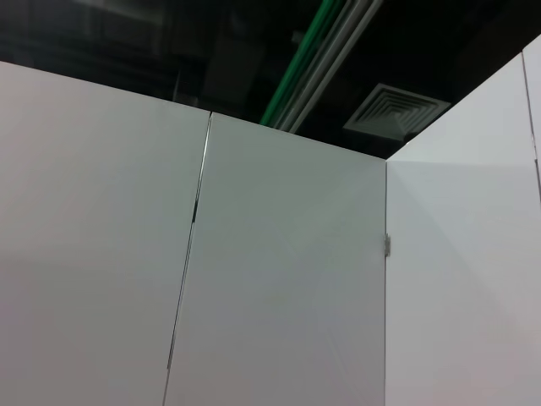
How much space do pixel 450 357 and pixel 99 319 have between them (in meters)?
0.552

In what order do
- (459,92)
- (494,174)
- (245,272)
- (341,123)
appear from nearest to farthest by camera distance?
(494,174) < (245,272) < (459,92) < (341,123)

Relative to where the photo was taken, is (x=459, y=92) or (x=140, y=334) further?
(x=459, y=92)

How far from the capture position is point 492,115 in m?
0.821

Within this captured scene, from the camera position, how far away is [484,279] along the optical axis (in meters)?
0.765

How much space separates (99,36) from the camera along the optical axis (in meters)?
3.185

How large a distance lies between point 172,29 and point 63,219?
2.486 m

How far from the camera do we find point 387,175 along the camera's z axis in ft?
3.649

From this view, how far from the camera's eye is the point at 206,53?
324.9 cm

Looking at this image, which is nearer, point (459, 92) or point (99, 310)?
point (99, 310)

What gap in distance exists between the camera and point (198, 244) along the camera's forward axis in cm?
90.6

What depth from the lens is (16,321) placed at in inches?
30.46

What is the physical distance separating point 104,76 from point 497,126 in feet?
10.629

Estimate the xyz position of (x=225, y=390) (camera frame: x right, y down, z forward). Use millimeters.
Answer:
(-83, 303, 840)

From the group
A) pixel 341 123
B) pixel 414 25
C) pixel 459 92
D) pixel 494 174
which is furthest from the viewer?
pixel 341 123

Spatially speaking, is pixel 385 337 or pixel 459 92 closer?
pixel 385 337

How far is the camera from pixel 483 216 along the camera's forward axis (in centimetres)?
79.1

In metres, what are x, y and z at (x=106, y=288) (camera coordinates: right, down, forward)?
(-0.274, 0.136, 0.830)

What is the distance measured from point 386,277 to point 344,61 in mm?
2373

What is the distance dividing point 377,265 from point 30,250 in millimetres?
631

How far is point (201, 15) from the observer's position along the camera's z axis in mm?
2935

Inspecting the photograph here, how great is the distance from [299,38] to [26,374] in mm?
2621

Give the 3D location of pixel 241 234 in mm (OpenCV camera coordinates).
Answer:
(-64, 56, 942)
